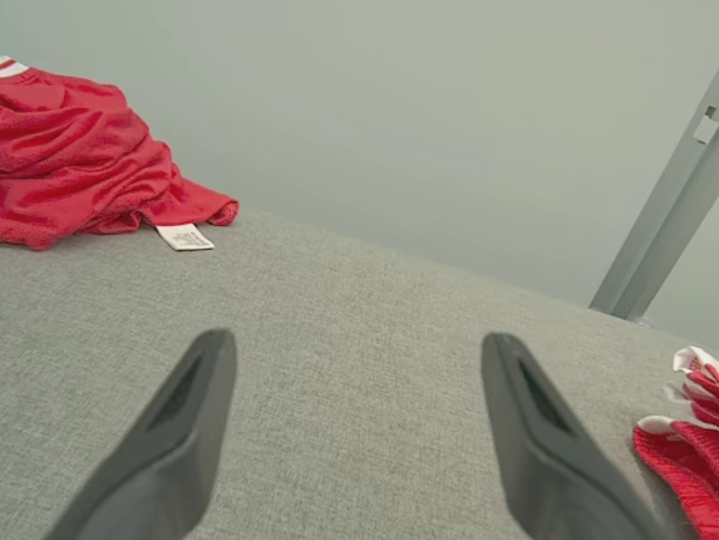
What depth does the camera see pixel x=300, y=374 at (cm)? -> About 29.4 cm.
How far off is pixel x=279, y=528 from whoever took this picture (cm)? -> Estimated at 21.7 cm.
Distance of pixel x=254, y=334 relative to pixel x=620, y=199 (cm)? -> Just about 56.0 cm.
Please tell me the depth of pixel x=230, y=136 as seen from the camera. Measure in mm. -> Close to 747 mm.
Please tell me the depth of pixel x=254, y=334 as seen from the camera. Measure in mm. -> It's about 314 mm away.
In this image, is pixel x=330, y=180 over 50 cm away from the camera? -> yes
